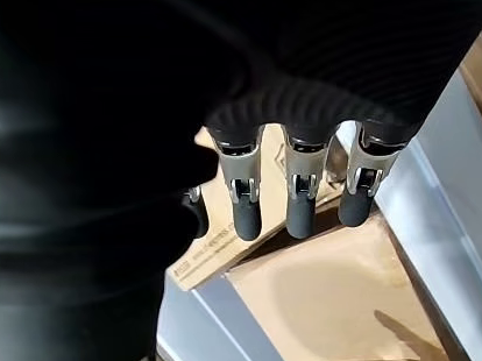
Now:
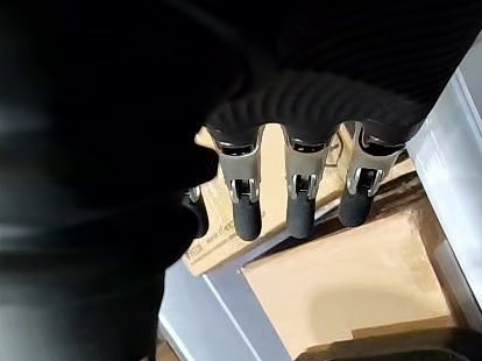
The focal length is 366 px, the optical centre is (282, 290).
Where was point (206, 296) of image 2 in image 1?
[196, 306]
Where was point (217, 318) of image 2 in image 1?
[208, 326]
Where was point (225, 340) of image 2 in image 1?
[218, 347]
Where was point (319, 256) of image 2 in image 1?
[300, 262]
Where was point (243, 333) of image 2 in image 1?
[235, 338]
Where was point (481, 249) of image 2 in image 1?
[433, 253]
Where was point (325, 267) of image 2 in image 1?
[306, 271]
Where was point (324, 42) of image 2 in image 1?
on the gripper
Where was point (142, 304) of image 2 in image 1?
on the gripper
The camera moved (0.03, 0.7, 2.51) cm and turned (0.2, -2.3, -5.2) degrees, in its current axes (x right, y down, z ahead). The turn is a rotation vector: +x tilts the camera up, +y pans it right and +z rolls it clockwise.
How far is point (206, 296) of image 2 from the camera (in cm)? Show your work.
In image 1: (196, 306)
Lens distortion: small
Without the rotation = (196, 306) rotated by (-0.2, 2.3, 5.2) degrees = (210, 300)
Shift in x = 210 − 206 = 4 px, too small to triangulate
Depth ≈ 47.2 cm
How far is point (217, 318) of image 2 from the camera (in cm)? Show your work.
In image 1: (208, 326)
Lens distortion: small
Without the rotation = (208, 326) rotated by (-0.2, 2.3, 5.2) degrees = (220, 321)
Shift in x = 220 − 217 = 3 px, too small to triangulate
Depth ≈ 47.8 cm
